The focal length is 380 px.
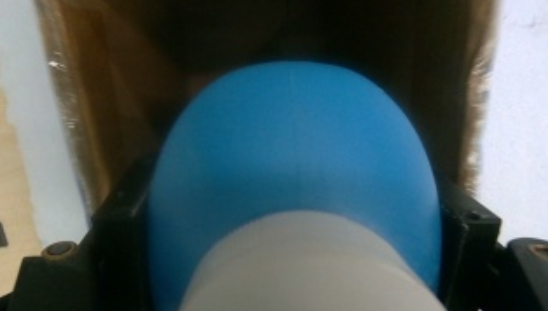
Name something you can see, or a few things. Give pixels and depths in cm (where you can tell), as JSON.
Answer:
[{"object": "blue bottle", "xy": [297, 158], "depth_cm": 7.0}, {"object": "white cap", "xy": [306, 304]}]

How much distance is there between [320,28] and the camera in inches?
9.63

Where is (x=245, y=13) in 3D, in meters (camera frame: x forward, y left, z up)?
(0.240, 0.019, 0.090)

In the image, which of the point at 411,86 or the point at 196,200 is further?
the point at 411,86

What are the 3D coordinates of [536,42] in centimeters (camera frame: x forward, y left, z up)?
(25.2, -16.2, 7.0)

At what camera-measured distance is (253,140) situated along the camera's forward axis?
0.235 ft

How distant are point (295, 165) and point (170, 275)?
0.032 m

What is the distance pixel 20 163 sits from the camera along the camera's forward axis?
27.3 cm

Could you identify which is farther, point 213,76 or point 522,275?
point 213,76

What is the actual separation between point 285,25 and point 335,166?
193mm

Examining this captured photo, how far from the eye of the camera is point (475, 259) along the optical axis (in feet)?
0.252

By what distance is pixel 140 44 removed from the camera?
143 mm

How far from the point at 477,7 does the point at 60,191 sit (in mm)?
282

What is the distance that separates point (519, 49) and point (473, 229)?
226mm

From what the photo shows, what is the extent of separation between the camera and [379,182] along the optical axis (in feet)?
0.239

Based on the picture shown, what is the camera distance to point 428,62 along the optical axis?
0.368 ft

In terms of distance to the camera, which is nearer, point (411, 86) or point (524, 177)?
point (411, 86)

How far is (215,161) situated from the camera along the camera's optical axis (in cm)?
7.1
